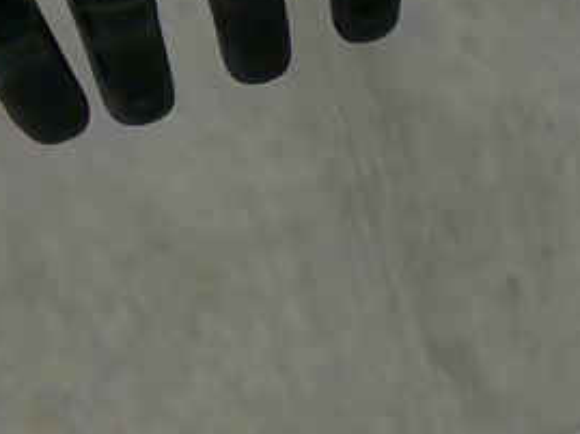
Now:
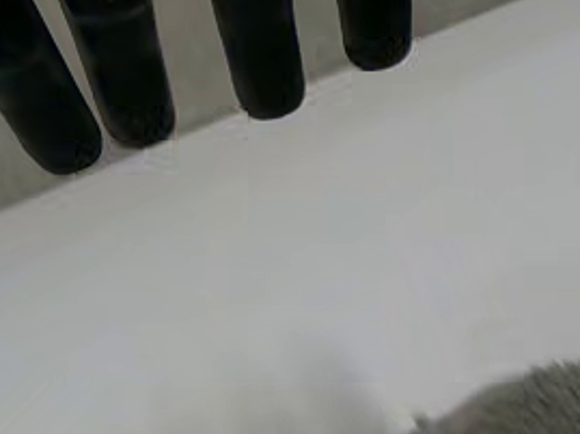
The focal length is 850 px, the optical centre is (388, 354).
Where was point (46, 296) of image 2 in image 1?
out of view
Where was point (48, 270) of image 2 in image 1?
out of view
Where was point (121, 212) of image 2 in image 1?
out of view
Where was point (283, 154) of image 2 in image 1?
out of view
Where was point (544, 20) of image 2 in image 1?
out of view
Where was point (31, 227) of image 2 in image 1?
out of view
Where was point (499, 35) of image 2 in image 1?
out of view
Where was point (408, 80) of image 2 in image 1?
out of view
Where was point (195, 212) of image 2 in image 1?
out of view
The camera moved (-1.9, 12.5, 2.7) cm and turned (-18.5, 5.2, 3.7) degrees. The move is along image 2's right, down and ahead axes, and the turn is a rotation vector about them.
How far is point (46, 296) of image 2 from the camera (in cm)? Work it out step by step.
Match in image 1: out of view, so can't triangulate
Estimated depth: about 50.5 cm
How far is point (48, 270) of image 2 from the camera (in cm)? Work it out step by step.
Match in image 1: out of view, so can't triangulate
Estimated depth: about 53.4 cm
